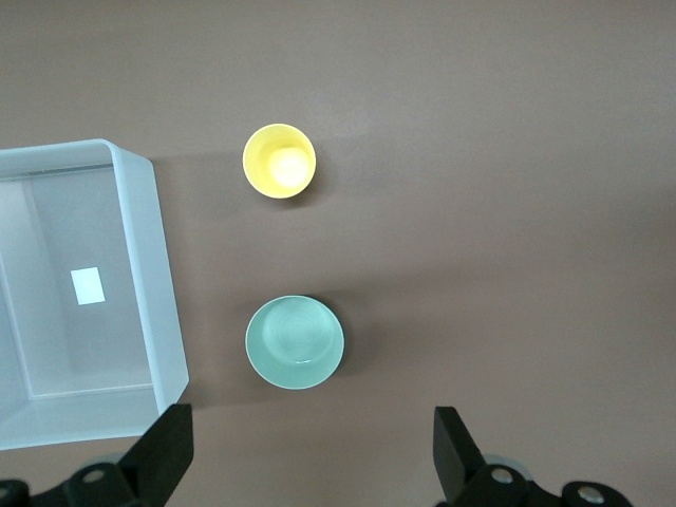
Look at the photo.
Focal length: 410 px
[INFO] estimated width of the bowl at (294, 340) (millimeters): 122
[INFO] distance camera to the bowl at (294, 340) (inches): 21
